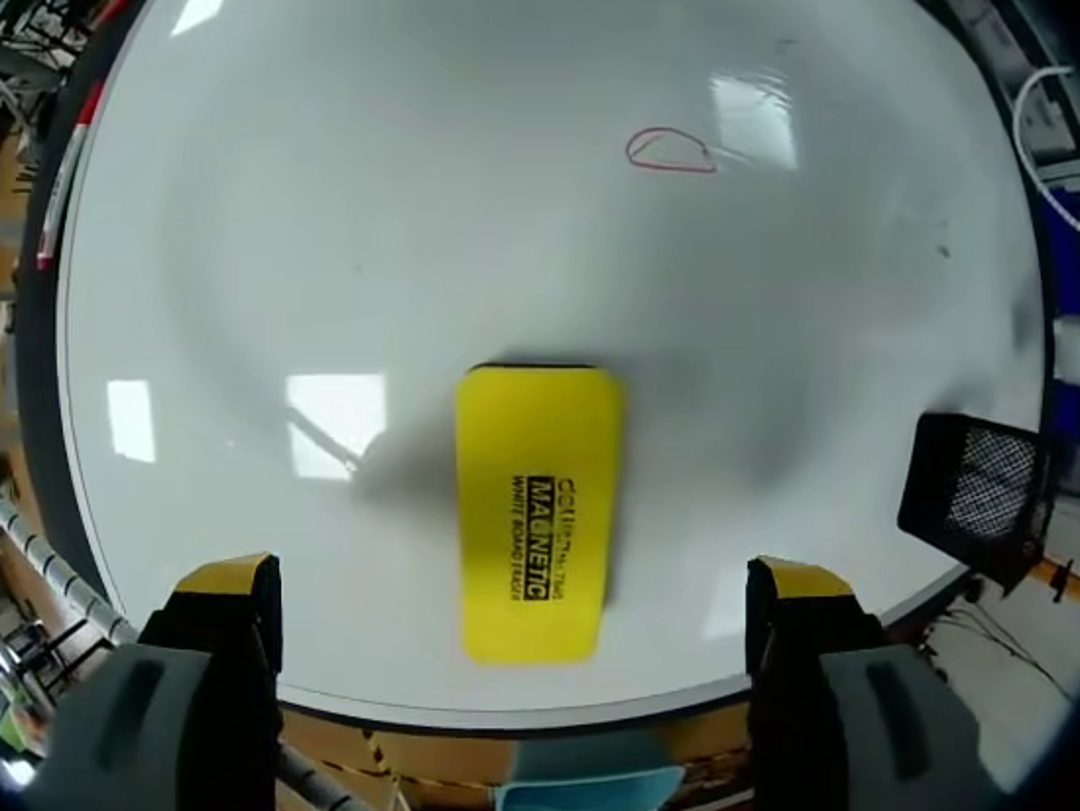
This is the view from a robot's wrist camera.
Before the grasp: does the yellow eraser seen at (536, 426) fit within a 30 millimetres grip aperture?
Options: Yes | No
No
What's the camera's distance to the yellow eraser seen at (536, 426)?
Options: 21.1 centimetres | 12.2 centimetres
12.2 centimetres
